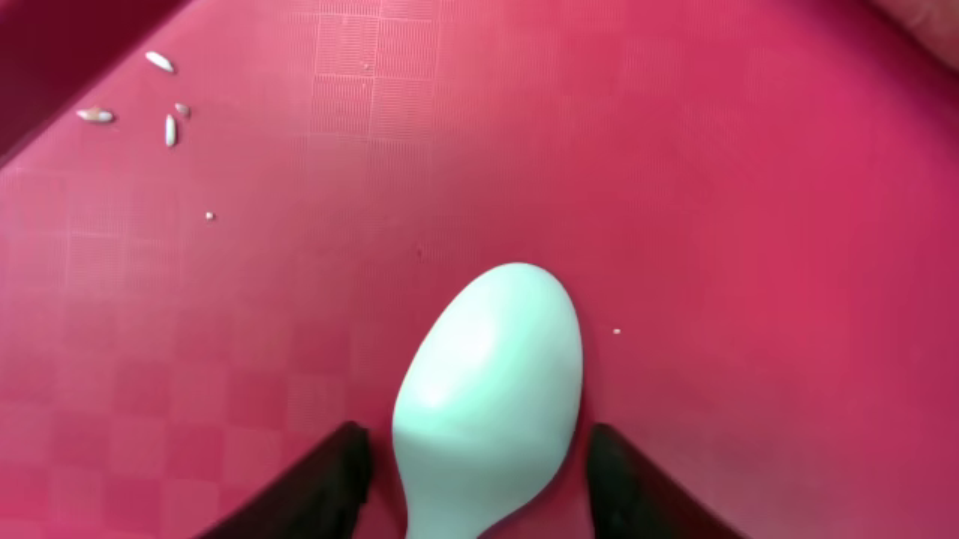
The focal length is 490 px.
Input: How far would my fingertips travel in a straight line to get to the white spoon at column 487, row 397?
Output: 0.012 m
